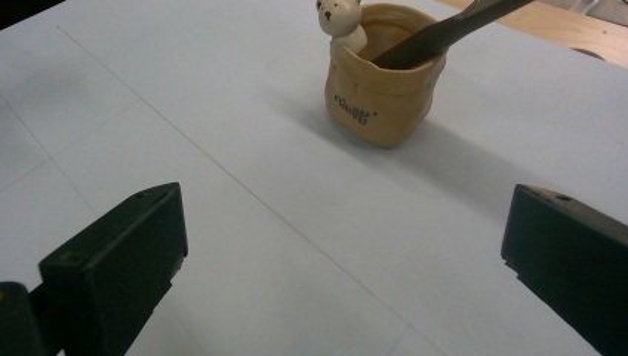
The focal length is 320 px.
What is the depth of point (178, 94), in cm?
31.1
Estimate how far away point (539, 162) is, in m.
0.240
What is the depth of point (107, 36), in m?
0.371
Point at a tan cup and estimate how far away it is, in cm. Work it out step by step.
Pixel: (378, 100)
Edge pixels: (332, 56), (433, 89)
Size in pixels = sqrt((433 - 332)^2 + (89 - 56)^2) = 106 px
True size: about 7.2 cm
Distance from the camera = focal length * true size / size in pixels = 320 * 7.2 / 106 = 21.7 cm
